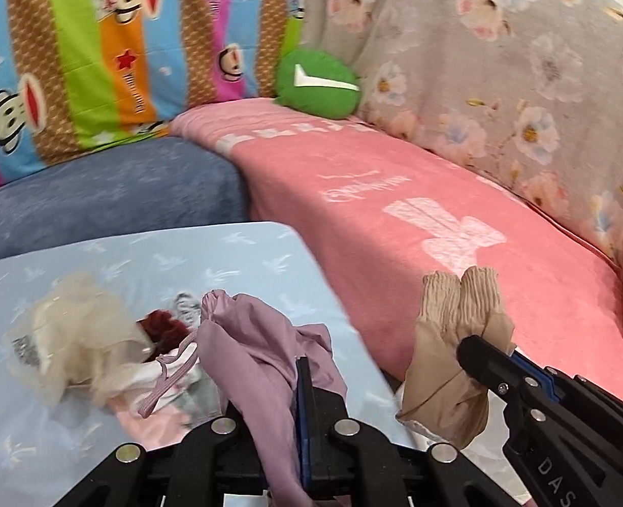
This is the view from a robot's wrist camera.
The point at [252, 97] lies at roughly 111 cm from the camera.
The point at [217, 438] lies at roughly 7 cm from the camera.
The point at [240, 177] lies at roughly 80 cm from the camera.
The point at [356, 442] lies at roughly 7 cm from the camera.
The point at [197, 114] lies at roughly 93 cm from the camera.
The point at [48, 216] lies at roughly 48 cm from the camera.
